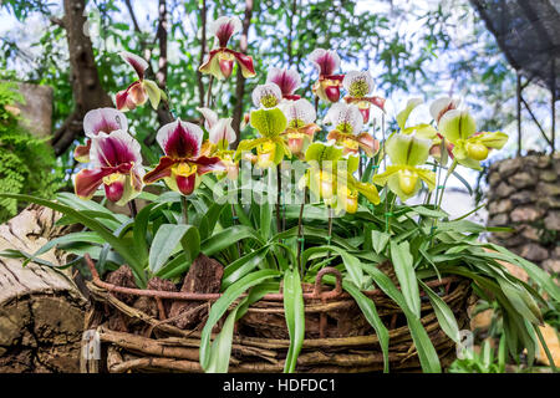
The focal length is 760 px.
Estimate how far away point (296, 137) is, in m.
1.024
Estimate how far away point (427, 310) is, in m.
1.046
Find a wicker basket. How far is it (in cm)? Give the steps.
Pixel: (271, 332)
Edges: (88, 328), (466, 325)
Size in pixels = √((466 − 88)² + (328 − 325)²) = 378 px
Real size ≈ 48.7 cm
Distance = focal length × real size / size in pixels = 760 × 48.7 / 378 = 97.9 cm
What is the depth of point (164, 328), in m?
0.981
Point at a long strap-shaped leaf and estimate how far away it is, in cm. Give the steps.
Pixel: (412, 321)
Edges: (367, 264), (439, 372)
Size in pixels = √((439 − 367)² + (372 − 264)²) = 130 px
Real size ≈ 16.7 cm
Distance = focal length × real size / size in pixels = 760 × 16.7 / 130 = 97.6 cm
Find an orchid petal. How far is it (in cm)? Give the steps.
Pixel: (181, 139)
Edges: (156, 137), (200, 141)
Size in pixels = √((200 − 156)² + (141 − 137)²) = 44 px
Real size ≈ 5.8 cm
Distance = focal length × real size / size in pixels = 760 × 5.8 / 44 = 100.2 cm
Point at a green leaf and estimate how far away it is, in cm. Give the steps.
Pixel: (294, 317)
Edges: (293, 269), (293, 372)
Size in pixels = 372 − 269 = 103 px
Real size ≈ 12.8 cm
Distance = focal length × real size / size in pixels = 760 × 12.8 / 103 = 94.4 cm
